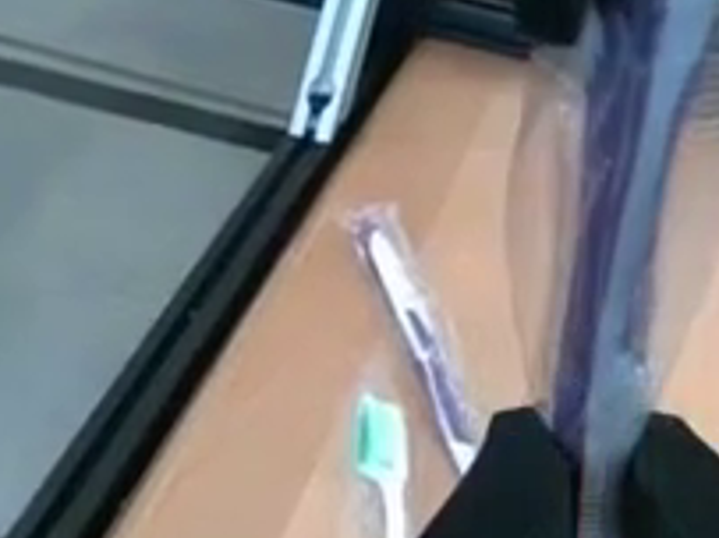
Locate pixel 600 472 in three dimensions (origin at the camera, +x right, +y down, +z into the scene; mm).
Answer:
(20, 17, 95)

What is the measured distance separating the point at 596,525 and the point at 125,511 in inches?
11.72

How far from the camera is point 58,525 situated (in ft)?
1.198

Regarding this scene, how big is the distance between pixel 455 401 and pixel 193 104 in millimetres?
1626

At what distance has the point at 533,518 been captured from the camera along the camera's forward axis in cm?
8.0

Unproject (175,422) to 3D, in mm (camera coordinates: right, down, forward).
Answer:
(-62, 53, 407)

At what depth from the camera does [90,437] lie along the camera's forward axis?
0.390m

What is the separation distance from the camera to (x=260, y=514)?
0.372 meters

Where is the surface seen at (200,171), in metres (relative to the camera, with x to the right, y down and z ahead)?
(-0.242, -0.151, 1.829)

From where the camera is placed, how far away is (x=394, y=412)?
15.67 inches

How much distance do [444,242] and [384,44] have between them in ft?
0.433

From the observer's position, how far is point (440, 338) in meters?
0.424

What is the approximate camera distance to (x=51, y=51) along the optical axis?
6.776ft

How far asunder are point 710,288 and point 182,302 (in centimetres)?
21.0

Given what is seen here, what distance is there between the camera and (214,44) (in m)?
2.103

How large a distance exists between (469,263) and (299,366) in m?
0.088

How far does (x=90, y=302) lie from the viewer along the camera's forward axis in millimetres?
1607

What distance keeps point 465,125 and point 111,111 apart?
1.487 metres
